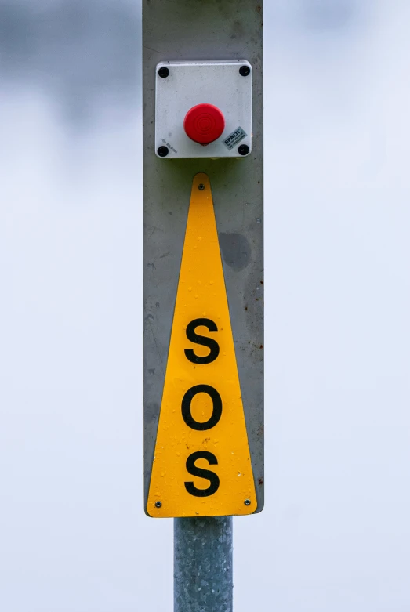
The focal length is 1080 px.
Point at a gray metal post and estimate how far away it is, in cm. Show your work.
Position in the image: (203, 565)
Opposite edges: (202, 611), (204, 518)
Size in the image = √((204 - 202)² + (611 - 518)²) = 93 px
Physical size ≈ 9.6 cm
Depth = focal length · physical size / size in the image = 1080 · 9.6 / 93 = 111.5 cm
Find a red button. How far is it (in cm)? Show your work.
Position in the image: (204, 124)
Opposite edges: (185, 131), (223, 116)
Size in the image = √((223 - 185)² + (131 - 116)²) = 41 px
Physical size ≈ 3.9 cm
Depth = focal length · physical size / size in the image = 1080 · 3.9 / 41 = 102.7 cm
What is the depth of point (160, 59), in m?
1.085
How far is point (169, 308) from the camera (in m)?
1.093
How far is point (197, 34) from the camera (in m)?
1.087
